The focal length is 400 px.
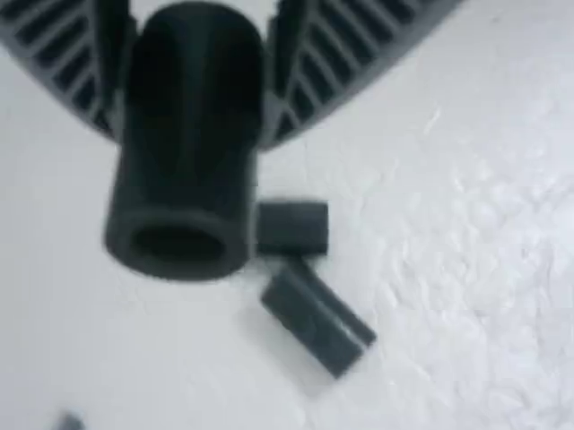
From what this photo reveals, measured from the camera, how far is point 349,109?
24.9 centimetres

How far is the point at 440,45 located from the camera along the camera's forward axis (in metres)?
0.243

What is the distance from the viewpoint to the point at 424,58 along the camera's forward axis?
244 mm

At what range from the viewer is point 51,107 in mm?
240

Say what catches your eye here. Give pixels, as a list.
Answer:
- white mat (483, 270)
